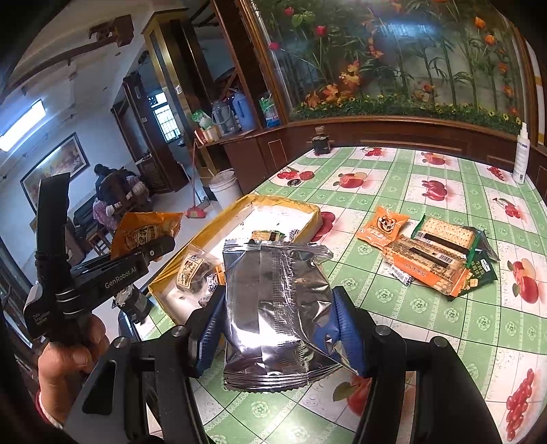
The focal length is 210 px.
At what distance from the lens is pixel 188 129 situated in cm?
196.5

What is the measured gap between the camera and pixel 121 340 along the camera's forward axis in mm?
61

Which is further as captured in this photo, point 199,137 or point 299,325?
point 199,137

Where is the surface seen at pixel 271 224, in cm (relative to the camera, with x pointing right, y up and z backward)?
(-1.5, 2.2, -42.3)

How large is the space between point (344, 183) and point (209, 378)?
0.473 metres

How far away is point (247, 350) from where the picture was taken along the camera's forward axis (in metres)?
0.086

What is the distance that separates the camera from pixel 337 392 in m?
0.165

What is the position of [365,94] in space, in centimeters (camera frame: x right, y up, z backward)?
(54.4, 88.6, -102.2)

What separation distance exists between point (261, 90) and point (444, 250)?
1.739 m

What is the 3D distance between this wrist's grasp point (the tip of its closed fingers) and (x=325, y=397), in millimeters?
142

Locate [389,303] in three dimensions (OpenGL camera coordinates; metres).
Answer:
(0.136, -0.084, -0.224)

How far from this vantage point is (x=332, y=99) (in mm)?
1137

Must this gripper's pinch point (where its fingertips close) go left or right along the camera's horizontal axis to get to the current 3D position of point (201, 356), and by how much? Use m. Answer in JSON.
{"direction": "left", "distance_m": 0.030}

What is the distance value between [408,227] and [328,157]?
0.407 m

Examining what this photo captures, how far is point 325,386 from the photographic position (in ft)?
0.572

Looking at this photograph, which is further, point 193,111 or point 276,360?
point 193,111

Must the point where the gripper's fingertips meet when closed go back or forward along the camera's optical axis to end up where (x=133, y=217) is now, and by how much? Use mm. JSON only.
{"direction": "forward", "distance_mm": 32}

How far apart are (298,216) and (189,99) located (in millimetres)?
2110

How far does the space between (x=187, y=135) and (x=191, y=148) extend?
0.171 meters

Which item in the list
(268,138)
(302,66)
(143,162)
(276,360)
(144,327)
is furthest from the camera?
(143,162)

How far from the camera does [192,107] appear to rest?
175.0cm

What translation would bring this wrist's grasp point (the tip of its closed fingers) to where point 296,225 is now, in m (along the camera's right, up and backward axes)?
(0.031, 0.055, -0.268)

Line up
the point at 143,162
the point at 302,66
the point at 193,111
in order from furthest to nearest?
the point at 143,162, the point at 193,111, the point at 302,66

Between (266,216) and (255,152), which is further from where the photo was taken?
(255,152)

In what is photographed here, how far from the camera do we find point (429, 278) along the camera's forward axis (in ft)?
0.640

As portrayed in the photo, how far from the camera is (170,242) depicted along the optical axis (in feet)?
0.675

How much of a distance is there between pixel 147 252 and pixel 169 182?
12.931 ft
